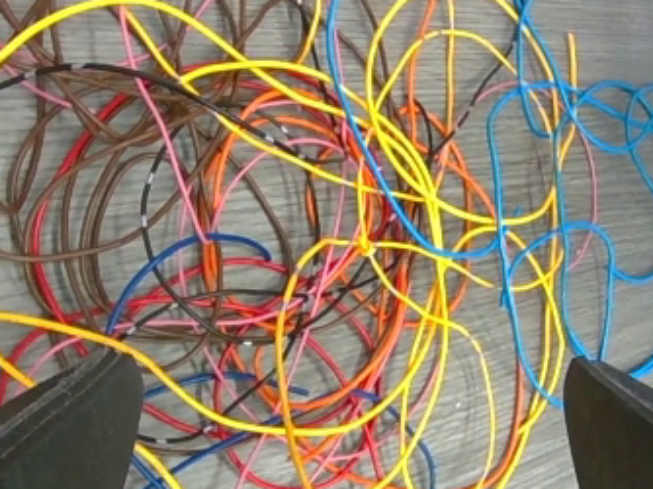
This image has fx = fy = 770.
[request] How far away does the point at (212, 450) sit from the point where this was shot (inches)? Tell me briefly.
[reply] Looks like 9 inches.
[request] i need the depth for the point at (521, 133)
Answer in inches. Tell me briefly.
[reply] About 12 inches from the camera.
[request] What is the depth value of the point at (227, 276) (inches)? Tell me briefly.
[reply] About 10 inches.
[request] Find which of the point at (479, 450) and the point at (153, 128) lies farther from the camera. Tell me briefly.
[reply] The point at (479, 450), by depth.
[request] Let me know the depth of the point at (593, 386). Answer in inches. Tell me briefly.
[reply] Around 5 inches.
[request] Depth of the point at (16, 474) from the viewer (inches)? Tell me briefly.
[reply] It's 4 inches away.
